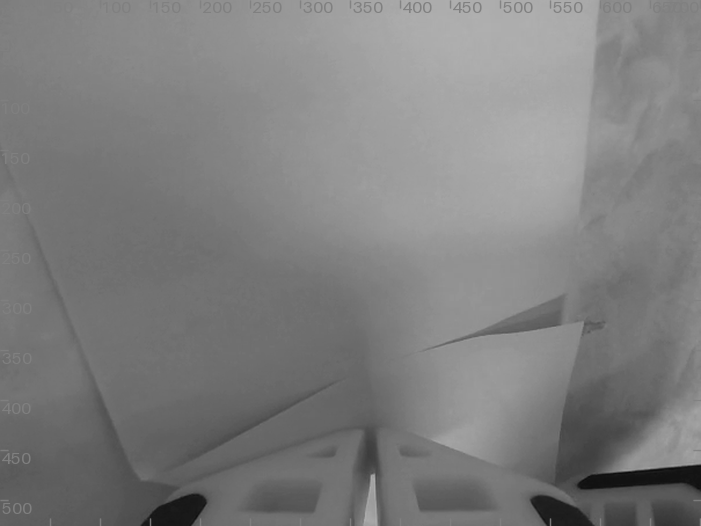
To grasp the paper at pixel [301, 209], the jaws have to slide left.
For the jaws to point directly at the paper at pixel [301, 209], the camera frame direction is up.
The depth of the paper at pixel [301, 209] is 7.2 cm.
